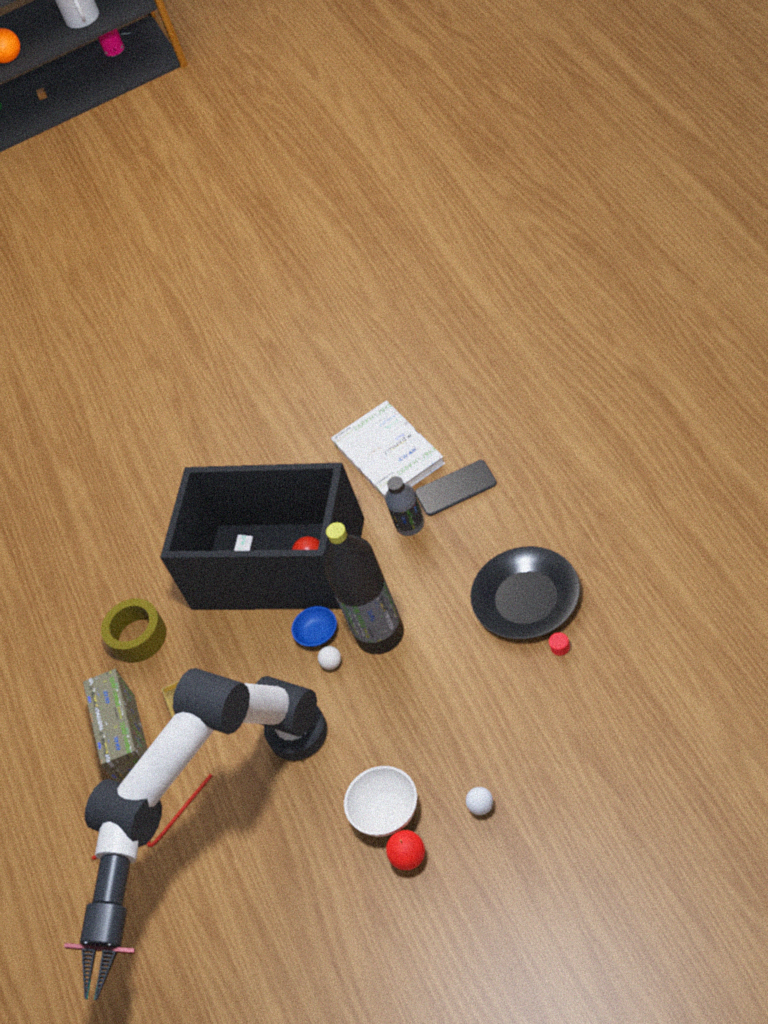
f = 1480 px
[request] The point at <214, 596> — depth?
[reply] Roughly 2.67 m
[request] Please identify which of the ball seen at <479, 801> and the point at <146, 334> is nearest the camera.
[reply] The ball seen at <479, 801>
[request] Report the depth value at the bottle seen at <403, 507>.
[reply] Roughly 2.64 m
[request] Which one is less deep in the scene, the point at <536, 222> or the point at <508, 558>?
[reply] The point at <508, 558>
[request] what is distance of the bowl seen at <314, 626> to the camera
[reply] Roughly 2.63 m
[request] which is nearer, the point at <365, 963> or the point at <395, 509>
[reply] The point at <365, 963>
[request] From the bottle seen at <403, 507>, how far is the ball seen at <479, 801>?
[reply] Roughly 0.57 m
